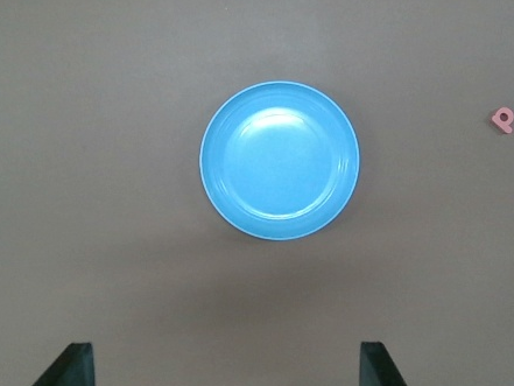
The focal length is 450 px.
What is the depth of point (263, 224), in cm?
57.9
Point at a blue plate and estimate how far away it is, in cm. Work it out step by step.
Position in the image: (280, 149)
Edge pixels: (199, 160), (358, 160)
Span in the image = 358 - 199 = 159 px
Actual span ≈ 19.7 cm
Distance from the camera = focal length × actual span / span in the image = 450 × 19.7 / 159 = 55.8 cm
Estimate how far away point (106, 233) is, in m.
0.593
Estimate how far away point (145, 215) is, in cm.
59.0
